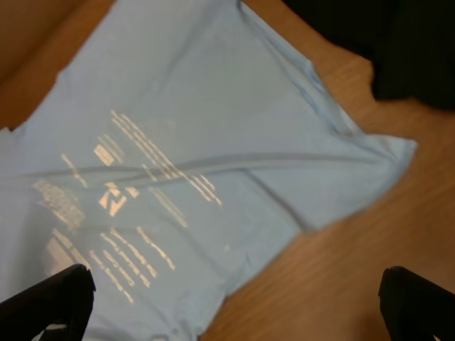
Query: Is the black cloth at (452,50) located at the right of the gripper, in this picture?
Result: yes
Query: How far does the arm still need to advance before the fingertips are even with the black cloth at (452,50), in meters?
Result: 0.283 meters
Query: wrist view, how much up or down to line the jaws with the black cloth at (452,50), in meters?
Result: 0.051 meters up
